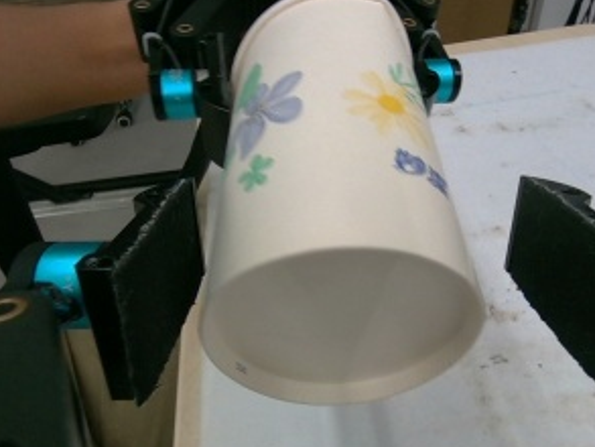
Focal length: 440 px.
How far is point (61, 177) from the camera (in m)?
1.494
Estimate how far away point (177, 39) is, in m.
0.137
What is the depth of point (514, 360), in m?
0.236
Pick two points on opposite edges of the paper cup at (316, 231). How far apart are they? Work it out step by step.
Actual size ≈ 10.2 cm
Endpoints: (256, 23), (364, 398)
Size in the image = √((364 - 256)² + (398 - 23)²) = 390 px
